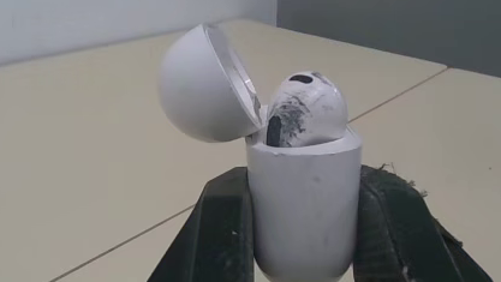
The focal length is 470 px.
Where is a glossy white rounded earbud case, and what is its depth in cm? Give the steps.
Pixel: (303, 160)
Opposite edges: (206, 25), (350, 263)
Size in the image = √((350 - 206)² + (263 - 25)²) = 278 px
True size ≈ 4.7 cm
Depth = focal length · true size / size in the image = 470 · 4.7 / 278 = 7.9 cm
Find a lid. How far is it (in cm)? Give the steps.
Pixel: (209, 101)
Opposite edges: (178, 40), (230, 140)
Size in the image = √((230 - 178)² + (140 - 40)²) = 113 px
True size ≈ 1.9 cm
Depth = focal length · true size / size in the image = 470 · 1.9 / 113 = 7.9 cm
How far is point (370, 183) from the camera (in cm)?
8.1
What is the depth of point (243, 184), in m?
0.08
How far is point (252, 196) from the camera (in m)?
0.08
